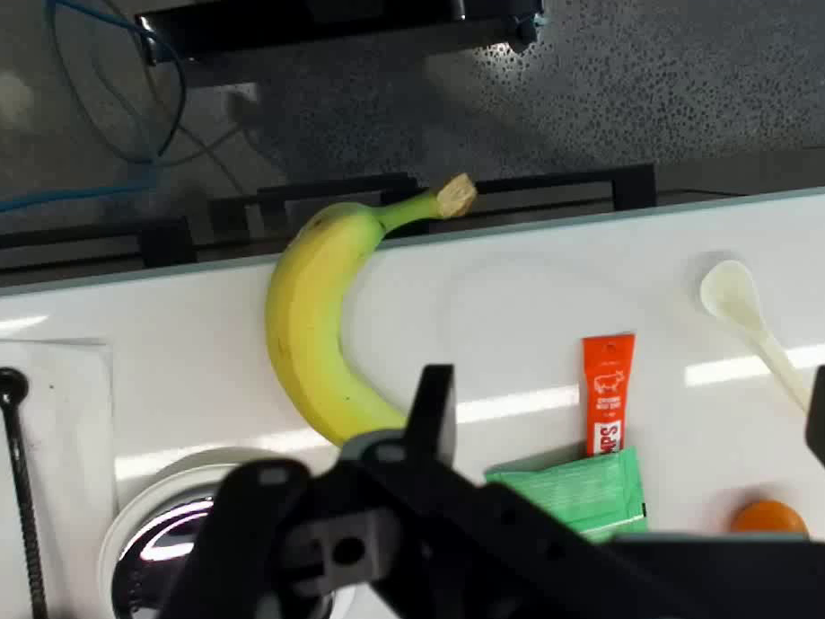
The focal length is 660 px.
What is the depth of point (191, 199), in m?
1.166
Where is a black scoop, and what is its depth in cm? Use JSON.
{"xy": [22, 503], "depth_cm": 37.8}
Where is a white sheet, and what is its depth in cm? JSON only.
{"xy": [74, 449], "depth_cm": 38.6}
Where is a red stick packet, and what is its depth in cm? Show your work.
Position in the image: (607, 359)
Edges: (608, 335), (610, 451)
Size in pixels = √((610 - 608)² + (451 - 335)²) = 116 px
True size ≈ 7.7 cm
Distance = focal length × true size / size in pixels = 660 × 7.7 / 116 = 43.8 cm
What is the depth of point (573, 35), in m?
1.201
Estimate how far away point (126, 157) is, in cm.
113.0
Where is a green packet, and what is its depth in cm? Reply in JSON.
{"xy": [583, 493], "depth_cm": 42.7}
